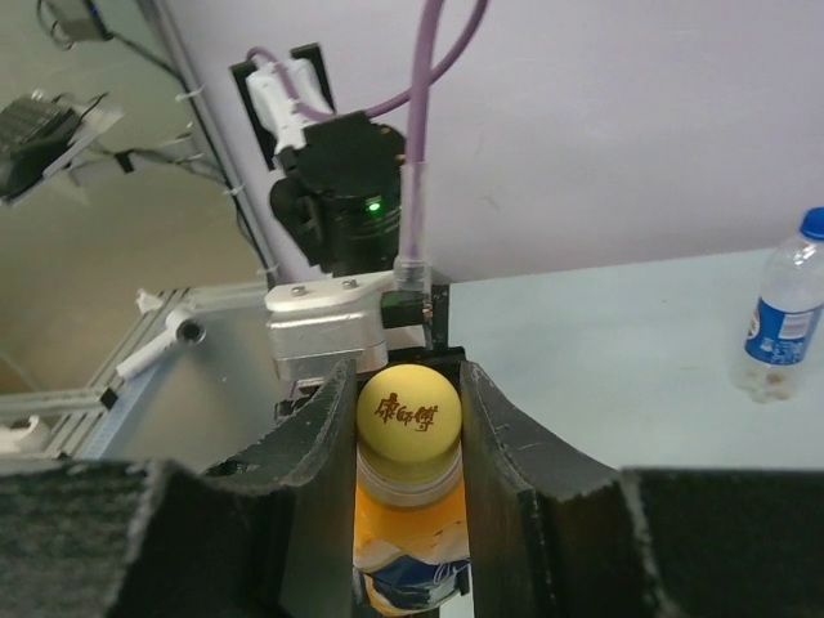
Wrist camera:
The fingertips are 16.1 in off the table.
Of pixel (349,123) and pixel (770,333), pixel (349,123) is higher.
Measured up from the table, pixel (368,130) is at 17.1 in.
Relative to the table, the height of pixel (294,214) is 16.3 in.
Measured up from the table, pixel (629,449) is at 0.0 in.
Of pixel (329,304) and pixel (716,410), pixel (329,304) is higher.
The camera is 20.2 in above the table.
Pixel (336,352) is 15.7 in above the table.
